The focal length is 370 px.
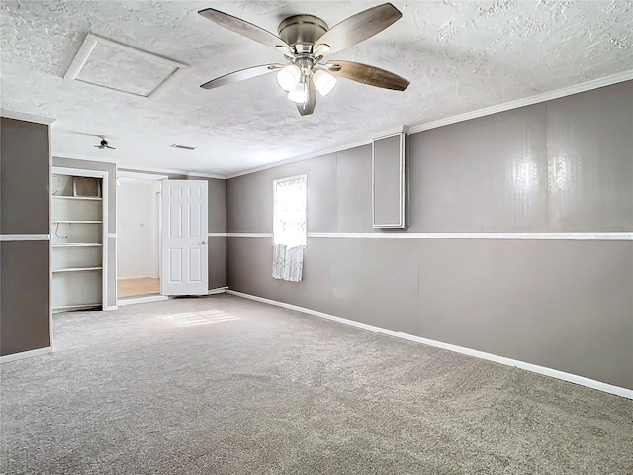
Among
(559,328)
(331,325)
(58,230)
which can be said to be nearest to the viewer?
(559,328)

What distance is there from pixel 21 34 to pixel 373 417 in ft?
10.2

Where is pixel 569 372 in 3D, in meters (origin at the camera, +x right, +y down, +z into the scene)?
(2.03, 1.08, 2.98)

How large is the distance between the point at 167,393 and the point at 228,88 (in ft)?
7.80

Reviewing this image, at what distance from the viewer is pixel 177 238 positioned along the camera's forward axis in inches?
262

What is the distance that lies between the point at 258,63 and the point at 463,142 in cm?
218

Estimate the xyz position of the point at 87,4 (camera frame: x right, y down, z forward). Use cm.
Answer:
(-115, -117, 186)

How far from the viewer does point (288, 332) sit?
442 cm

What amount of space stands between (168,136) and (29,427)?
316cm

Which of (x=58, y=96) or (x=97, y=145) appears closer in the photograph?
(x=58, y=96)

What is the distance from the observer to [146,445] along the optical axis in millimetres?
2064

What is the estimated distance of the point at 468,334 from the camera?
3.62 m

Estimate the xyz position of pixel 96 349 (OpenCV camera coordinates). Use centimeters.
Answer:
(-224, 114, 377)

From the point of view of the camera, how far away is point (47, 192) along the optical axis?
3.68m

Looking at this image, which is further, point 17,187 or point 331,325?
point 331,325

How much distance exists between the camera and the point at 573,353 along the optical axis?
2.96 m

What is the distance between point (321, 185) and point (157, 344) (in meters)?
2.89

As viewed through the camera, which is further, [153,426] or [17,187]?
[17,187]

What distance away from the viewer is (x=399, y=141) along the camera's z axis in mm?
4055

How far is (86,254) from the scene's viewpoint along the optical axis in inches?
233

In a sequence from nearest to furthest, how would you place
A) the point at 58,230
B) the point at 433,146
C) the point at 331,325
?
the point at 433,146, the point at 331,325, the point at 58,230

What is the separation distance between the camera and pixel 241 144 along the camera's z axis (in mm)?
4832

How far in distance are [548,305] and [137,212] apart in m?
8.95
